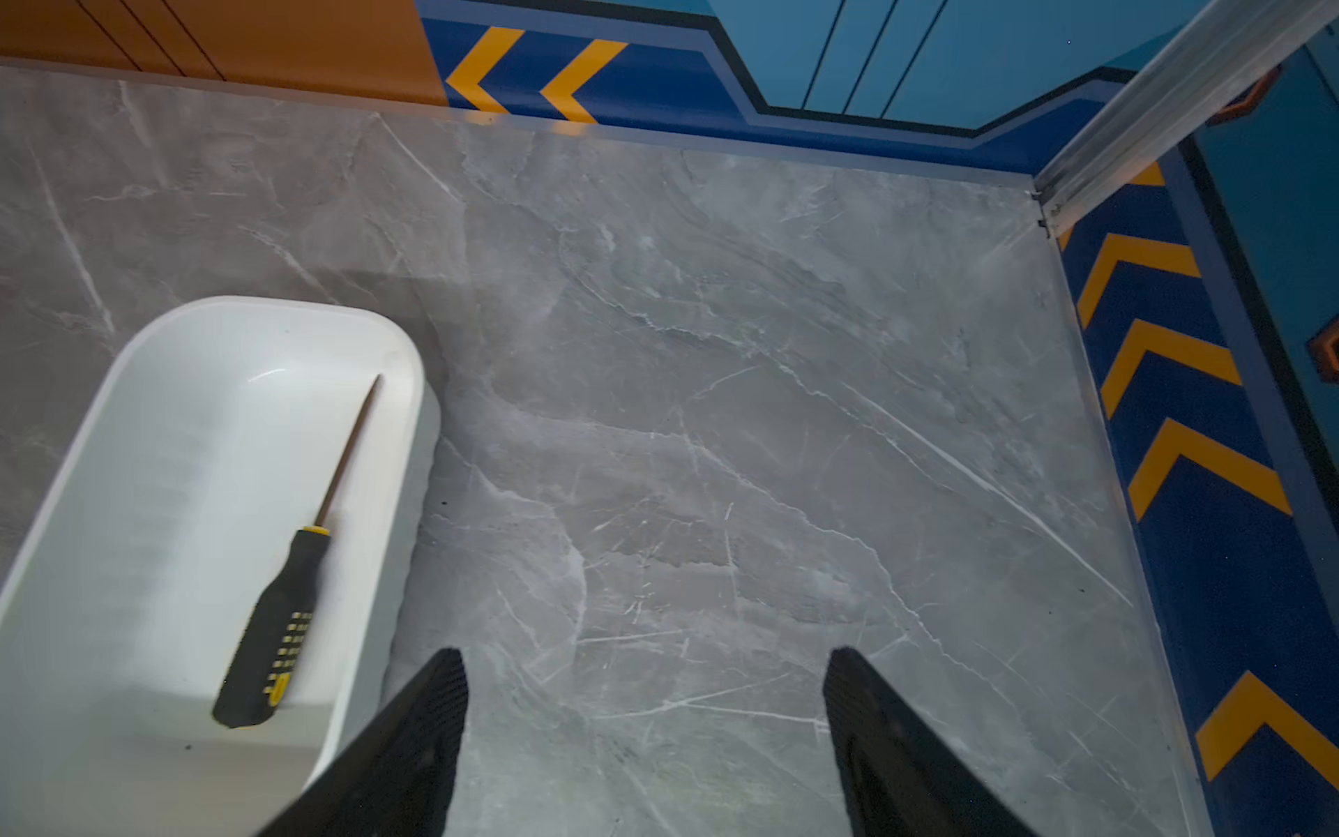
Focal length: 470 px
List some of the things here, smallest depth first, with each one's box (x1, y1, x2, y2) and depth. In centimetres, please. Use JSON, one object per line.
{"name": "black yellow screwdriver", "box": [212, 375, 381, 728], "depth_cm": 24.3}
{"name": "white plastic tray", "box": [0, 297, 439, 837], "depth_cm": 29.9}

